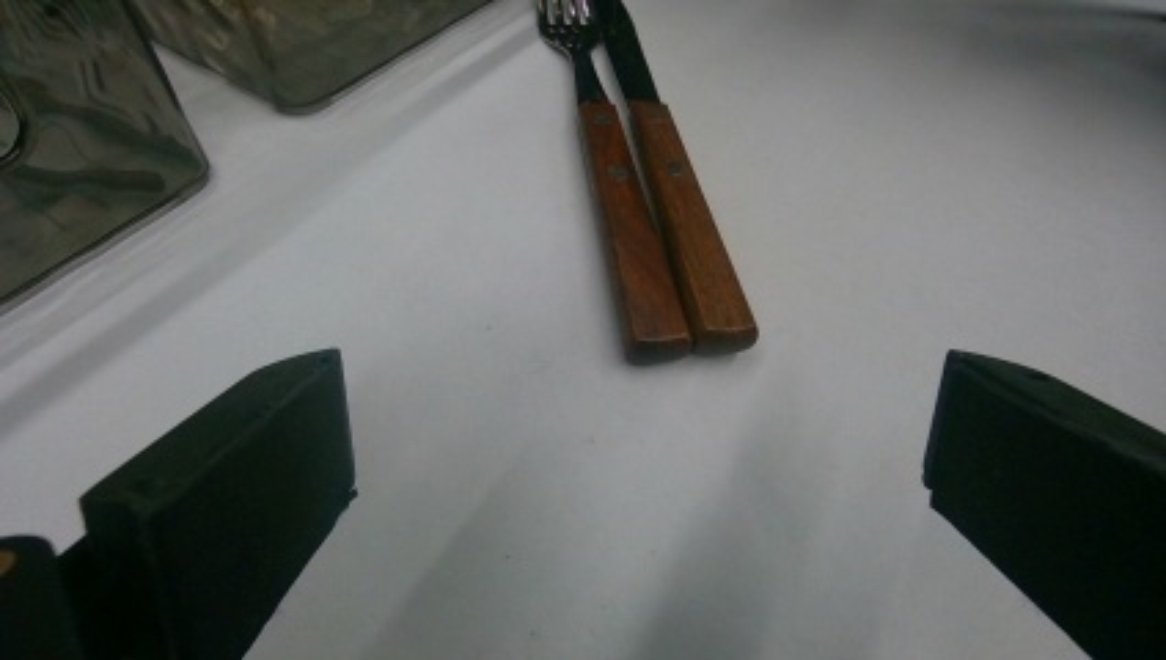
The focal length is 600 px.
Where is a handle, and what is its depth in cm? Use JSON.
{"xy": [721, 323], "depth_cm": 14.5}
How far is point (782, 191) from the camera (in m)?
0.20
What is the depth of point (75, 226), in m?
0.15
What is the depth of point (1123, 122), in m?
0.24
